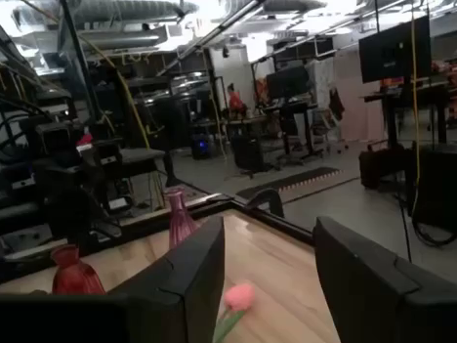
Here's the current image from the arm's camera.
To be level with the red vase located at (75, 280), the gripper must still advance 253 millimeters.
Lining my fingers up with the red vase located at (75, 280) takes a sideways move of 237 millimeters to the left.
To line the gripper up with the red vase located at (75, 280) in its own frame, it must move 228 millimeters down.
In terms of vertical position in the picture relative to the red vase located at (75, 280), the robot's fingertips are further up.
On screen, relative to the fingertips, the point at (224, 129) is higher.
